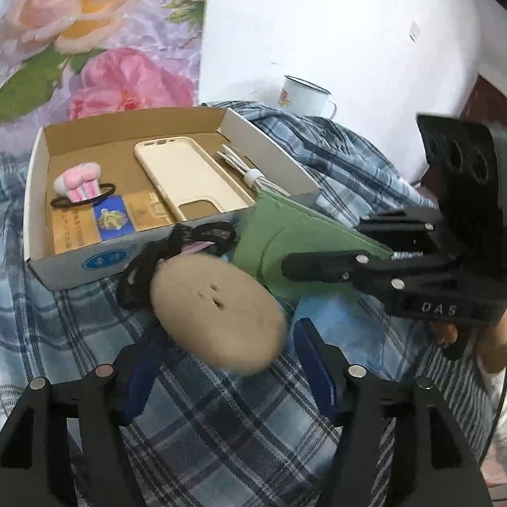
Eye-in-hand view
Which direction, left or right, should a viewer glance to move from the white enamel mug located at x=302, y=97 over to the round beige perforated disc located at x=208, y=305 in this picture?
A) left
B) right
A
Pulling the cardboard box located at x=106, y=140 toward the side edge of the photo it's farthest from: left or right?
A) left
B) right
B
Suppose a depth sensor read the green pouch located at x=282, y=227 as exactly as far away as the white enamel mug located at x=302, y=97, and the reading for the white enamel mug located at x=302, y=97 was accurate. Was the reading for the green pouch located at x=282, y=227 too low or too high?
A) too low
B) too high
B
